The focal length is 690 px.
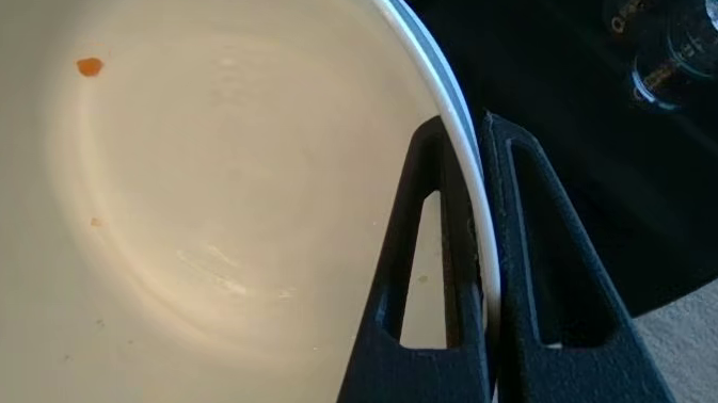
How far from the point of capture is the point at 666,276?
40.8cm

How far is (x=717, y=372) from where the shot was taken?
0.822 meters

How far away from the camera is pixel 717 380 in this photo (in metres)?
0.821

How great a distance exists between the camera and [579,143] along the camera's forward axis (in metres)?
0.425

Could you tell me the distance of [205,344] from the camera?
0.172 meters

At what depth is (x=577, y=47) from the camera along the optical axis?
438 mm

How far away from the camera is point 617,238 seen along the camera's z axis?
0.412 metres

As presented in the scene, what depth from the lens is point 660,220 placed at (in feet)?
1.358

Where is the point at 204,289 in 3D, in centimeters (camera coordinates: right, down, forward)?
(-3.7, 2.1, 17.0)

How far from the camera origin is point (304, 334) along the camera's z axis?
0.534 ft
